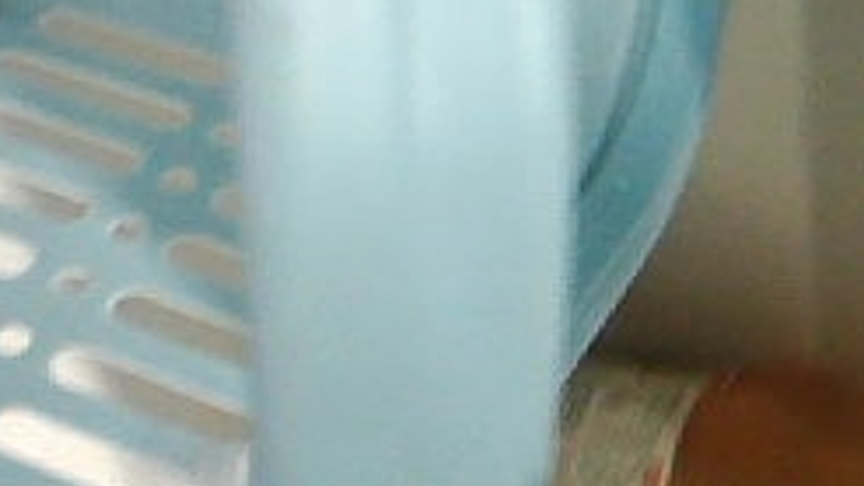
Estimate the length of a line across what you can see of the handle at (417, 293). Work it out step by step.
Physical span ≈ 1.4 cm
Edge pixels: (256, 305), (563, 284)
Span in the image = sqrt((563 - 256)^2 + (305 - 284)^2) = 308 px
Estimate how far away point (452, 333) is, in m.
0.076
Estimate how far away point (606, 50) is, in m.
0.308
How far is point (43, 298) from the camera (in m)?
0.310
